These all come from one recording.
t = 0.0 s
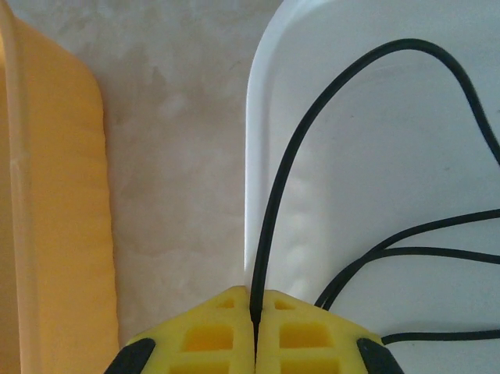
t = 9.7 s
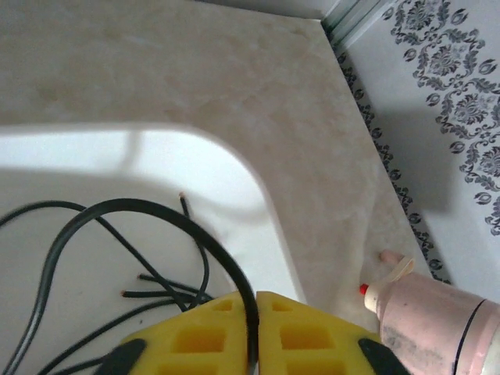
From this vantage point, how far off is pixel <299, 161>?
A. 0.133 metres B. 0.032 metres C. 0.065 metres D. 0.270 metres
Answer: D
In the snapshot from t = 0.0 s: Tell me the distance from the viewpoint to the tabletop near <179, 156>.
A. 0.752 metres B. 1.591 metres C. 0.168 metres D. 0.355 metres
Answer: C
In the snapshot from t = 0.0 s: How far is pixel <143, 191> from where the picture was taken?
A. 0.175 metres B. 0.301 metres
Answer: A
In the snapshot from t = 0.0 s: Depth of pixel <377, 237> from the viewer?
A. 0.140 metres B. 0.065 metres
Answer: A
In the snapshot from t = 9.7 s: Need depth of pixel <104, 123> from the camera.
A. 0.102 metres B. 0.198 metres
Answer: B
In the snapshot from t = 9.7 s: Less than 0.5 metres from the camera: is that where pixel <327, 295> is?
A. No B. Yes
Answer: B
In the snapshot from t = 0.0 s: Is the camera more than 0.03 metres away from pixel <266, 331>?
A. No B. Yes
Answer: B
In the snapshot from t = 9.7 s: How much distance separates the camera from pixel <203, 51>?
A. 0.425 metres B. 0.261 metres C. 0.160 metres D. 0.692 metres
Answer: B
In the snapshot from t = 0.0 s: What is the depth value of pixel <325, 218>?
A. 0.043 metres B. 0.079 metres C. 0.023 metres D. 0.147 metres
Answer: D
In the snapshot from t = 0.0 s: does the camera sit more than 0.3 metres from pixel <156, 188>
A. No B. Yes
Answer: A
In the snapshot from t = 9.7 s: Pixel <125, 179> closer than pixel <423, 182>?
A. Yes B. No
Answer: A
